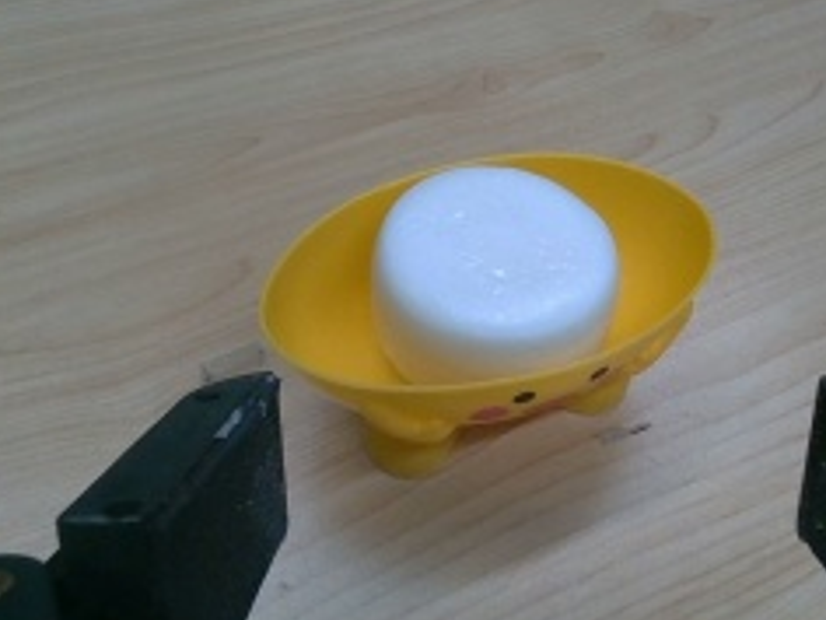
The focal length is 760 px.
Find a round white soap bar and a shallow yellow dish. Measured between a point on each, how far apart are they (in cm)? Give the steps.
Round white soap bar: pixel (498, 253), depth ≈ 19.3 cm
Shallow yellow dish: pixel (316, 295), depth ≈ 20.7 cm
Offset across the image ≈ 5.0 cm
Depth offset = 20.7 − 19.3 = 1.4 cm
Straight-line distance = √(offset across the image² + depth offset²) = √(5.0² + 1.4²) = 5.2 cm
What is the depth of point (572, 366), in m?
0.182
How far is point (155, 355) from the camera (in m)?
0.242
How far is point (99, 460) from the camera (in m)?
0.221
